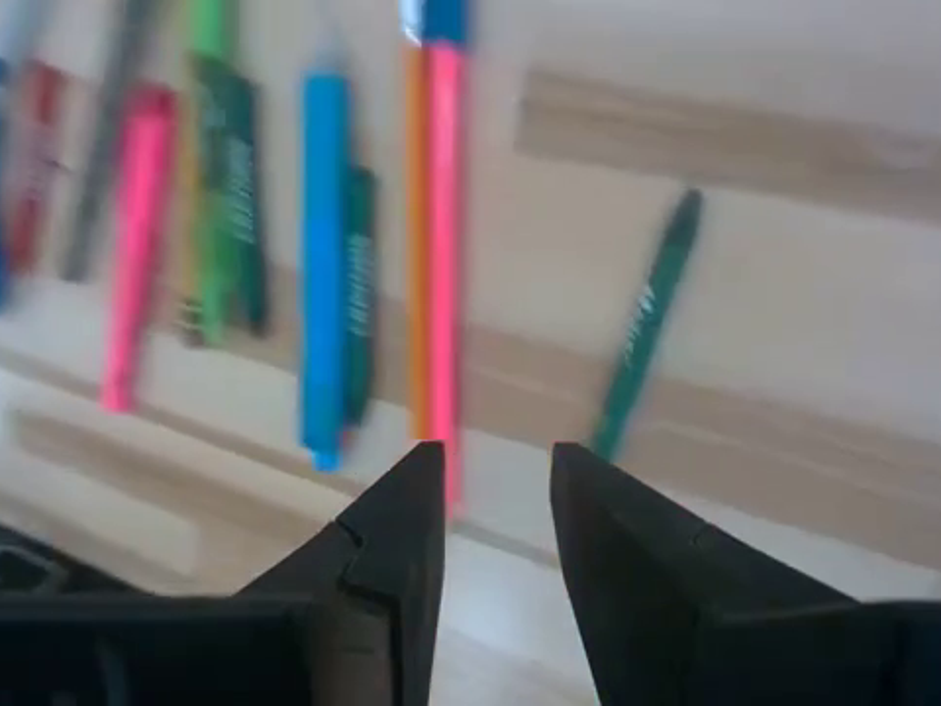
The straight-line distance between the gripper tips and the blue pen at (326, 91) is 133 mm.
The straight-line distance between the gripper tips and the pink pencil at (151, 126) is 178 mm.
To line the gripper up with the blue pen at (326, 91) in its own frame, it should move 44 mm to the left and 63 mm up.
